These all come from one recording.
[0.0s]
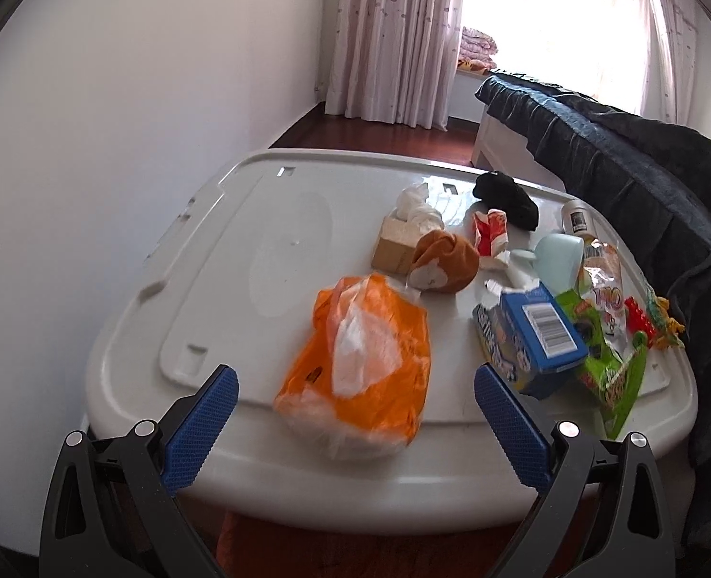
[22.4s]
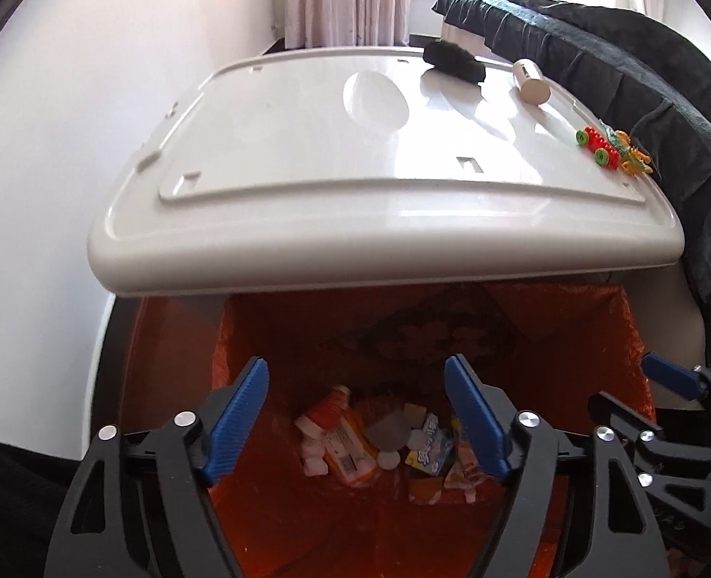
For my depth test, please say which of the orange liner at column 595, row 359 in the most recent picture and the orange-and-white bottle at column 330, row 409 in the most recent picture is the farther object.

the orange-and-white bottle

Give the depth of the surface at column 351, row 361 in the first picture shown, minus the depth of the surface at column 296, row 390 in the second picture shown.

-0.212m

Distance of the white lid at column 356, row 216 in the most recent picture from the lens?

approx. 0.165m

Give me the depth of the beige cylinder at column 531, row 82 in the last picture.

approx. 0.268m

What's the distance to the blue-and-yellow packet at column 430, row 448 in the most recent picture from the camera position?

approx. 0.358m

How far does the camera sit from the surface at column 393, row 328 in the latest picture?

approx. 0.252m

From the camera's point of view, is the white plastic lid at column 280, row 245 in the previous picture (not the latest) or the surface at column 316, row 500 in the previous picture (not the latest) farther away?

the white plastic lid at column 280, row 245 in the previous picture (not the latest)

